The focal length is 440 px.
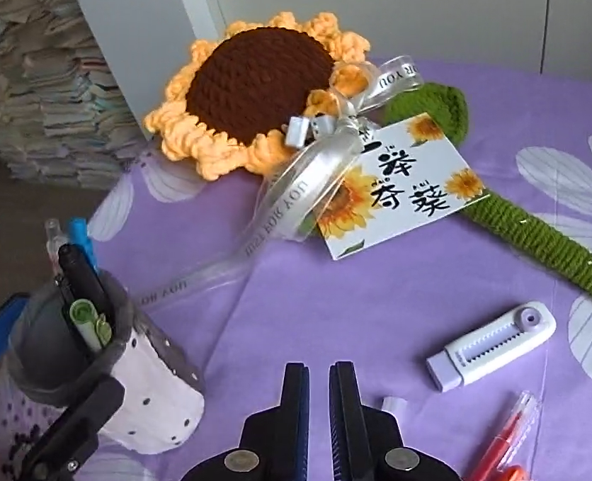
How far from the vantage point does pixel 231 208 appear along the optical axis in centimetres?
34.4

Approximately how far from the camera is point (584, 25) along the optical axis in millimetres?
470

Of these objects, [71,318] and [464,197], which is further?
[464,197]

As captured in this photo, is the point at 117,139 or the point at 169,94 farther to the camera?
the point at 117,139

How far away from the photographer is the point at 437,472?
0.229 ft

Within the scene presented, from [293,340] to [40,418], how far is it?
0.194 meters

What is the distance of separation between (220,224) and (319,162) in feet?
0.344

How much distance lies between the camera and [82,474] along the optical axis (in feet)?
0.737

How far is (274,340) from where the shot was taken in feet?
0.855

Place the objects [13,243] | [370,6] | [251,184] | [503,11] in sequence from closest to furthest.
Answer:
[251,184], [503,11], [370,6], [13,243]

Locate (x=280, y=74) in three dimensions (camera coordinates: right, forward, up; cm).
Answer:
(-1.4, 33.1, 13.2)

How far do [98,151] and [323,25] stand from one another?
38.82 inches

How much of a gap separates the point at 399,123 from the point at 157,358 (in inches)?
9.07

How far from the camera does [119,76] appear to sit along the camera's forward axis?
78.2cm

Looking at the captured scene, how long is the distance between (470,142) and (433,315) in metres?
0.164

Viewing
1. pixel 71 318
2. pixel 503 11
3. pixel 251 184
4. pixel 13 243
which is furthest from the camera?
pixel 13 243

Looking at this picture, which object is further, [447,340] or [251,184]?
[251,184]

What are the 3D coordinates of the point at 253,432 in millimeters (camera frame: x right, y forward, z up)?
(-10, 90, -42)

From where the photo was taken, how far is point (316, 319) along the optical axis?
0.867 feet

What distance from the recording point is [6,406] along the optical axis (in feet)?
0.878

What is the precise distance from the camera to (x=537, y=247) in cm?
24.2

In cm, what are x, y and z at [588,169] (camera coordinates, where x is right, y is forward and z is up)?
(23.3, 29.1, 6.0)

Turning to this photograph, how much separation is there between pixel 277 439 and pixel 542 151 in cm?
32.7
